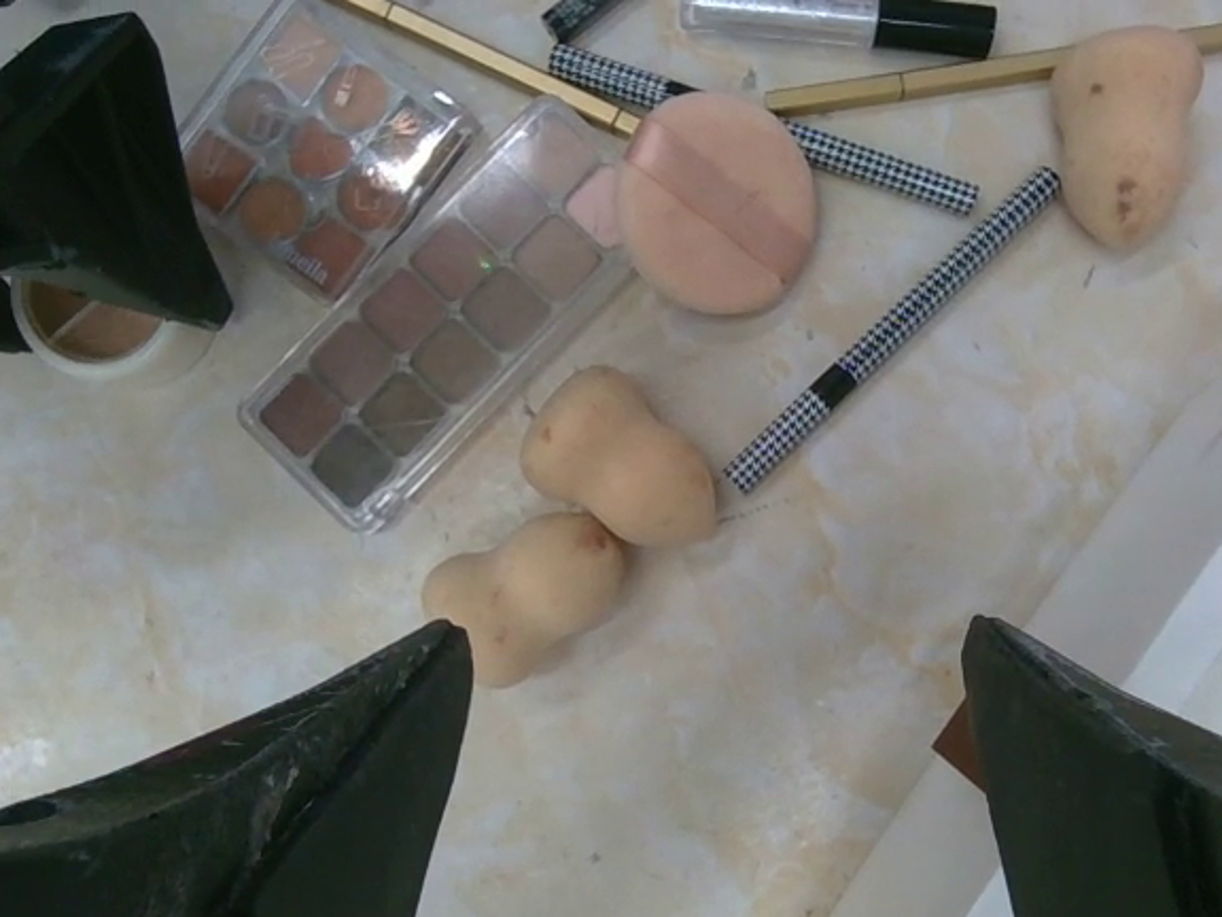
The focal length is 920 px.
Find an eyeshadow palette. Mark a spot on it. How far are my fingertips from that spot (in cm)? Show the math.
Where the fingertips would meet: at (716, 642), depth ≈ 14.9 cm
Eyeshadow palette: at (499, 270), depth ≈ 26.8 cm
Ahead = object depth − fingertip depth = 26.8 − 14.9 = 11.9 cm
Right of the fingertips ≈ -6.7 cm
Down from the fingertips ≈ -9.2 cm
Total distance = √(ahead² + right² + down²) = √(11.9² + (-6.7)² + (-9.2)²) = 16.5 cm
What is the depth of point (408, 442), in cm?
26.7
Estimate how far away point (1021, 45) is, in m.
0.27
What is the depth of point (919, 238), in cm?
27.1
